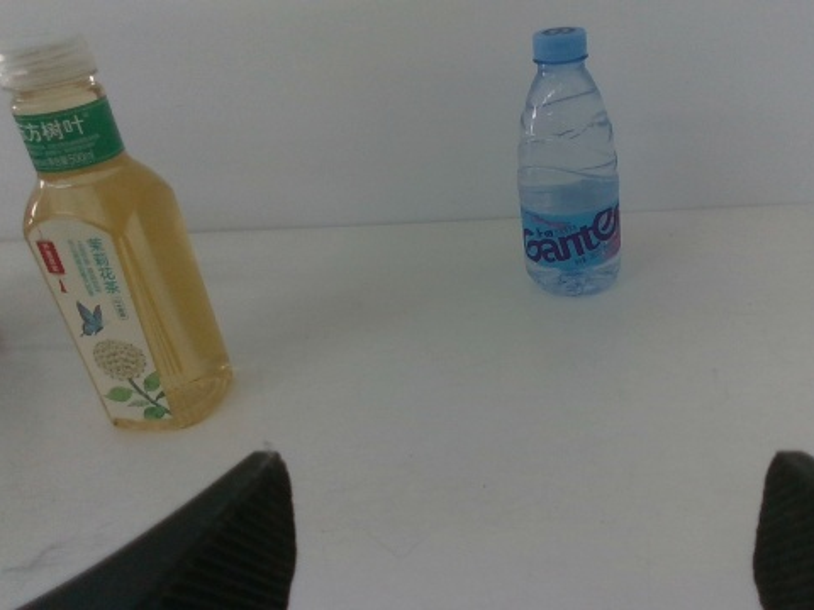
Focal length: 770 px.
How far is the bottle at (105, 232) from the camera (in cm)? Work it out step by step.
Actual size ≈ 20.3 cm
Edges: (40, 38), (170, 427)
Apparent size = √((170 - 40)² + (427 - 38)²) = 410 px
Depth = focal length × actual size / apparent size = 770 × 20.3 / 410 = 38.1 cm
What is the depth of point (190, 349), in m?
0.41
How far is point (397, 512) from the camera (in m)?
0.35
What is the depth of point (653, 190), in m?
0.62
